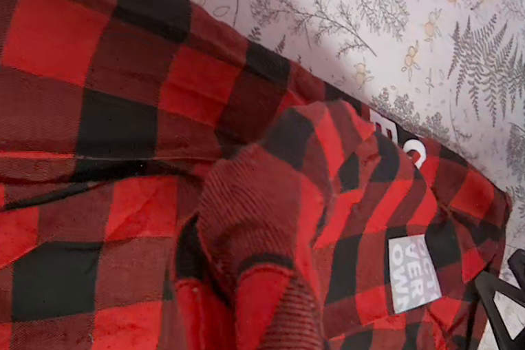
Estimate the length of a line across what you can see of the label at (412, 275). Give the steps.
Real span ~ 5.8 cm
Edges: (406, 237), (418, 306)
Span in pixels = sqrt((418 - 406)**2 + (306 - 237)**2) = 70 px
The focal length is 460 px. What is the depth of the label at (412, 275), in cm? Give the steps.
Distance = focal length * real span / span in pixels = 460 * 5.8 / 70 = 38.1 cm
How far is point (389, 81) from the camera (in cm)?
39.1
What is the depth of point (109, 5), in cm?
23.5
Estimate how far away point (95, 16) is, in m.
0.234
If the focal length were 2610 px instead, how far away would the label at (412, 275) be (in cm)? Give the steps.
Distance = focal length * real span / span in pixels = 2610 * 5.8 / 70 = 216.3 cm
